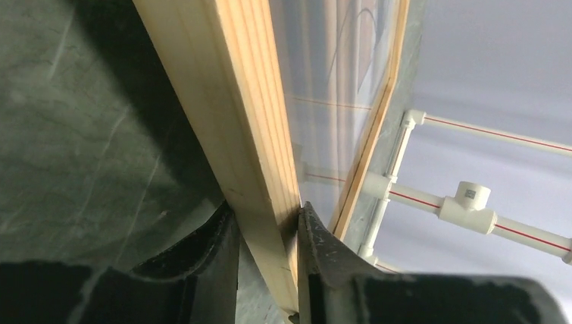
Of the two, pixel (x=199, y=127) and pixel (x=432, y=272), the farther is pixel (x=432, y=272).
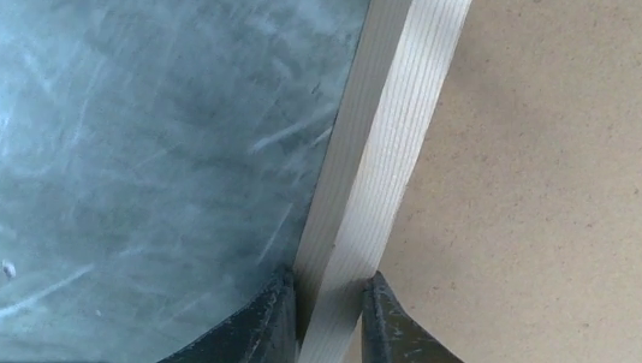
Of the two, pixel (x=207, y=150) and pixel (x=424, y=275), the farther is pixel (x=424, y=275).
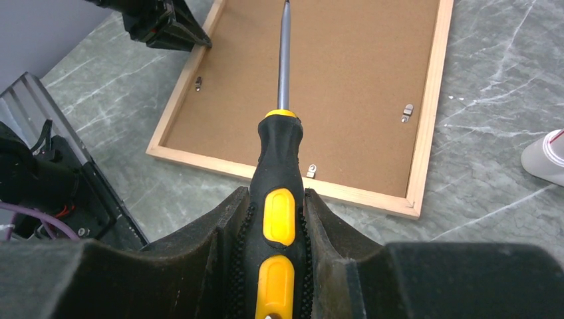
Of the two, pixel (x=153, y=159) and pixel (x=434, y=127), the farther is pixel (x=153, y=159).
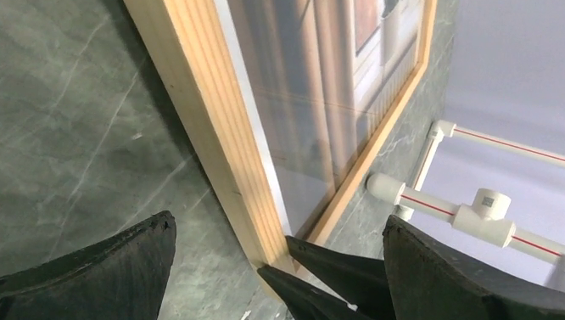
Of the two, pixel (x=120, y=182) and pixel (x=536, y=2), the farther is pixel (x=536, y=2).
